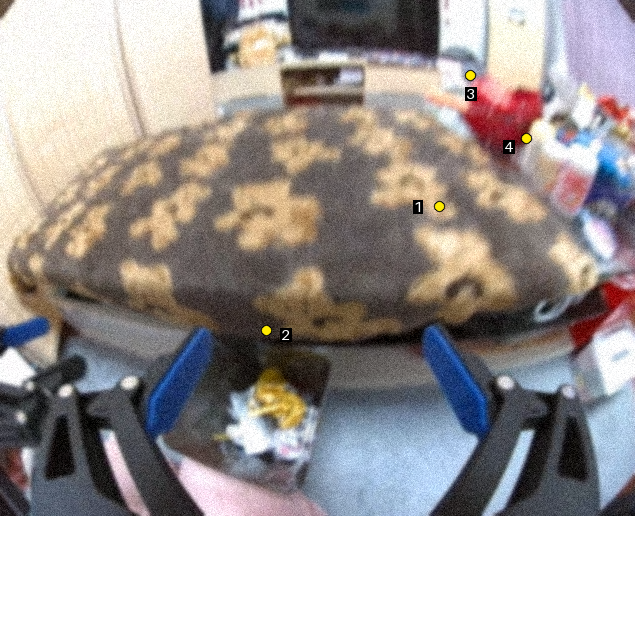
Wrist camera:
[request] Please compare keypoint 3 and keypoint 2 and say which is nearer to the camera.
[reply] Keypoint 2.
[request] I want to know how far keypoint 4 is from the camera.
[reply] 0.364 meters.
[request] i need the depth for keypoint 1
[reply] 0.268 meters.
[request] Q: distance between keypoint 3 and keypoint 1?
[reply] 1.772 meters.
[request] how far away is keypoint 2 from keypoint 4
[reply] 0.584 meters.
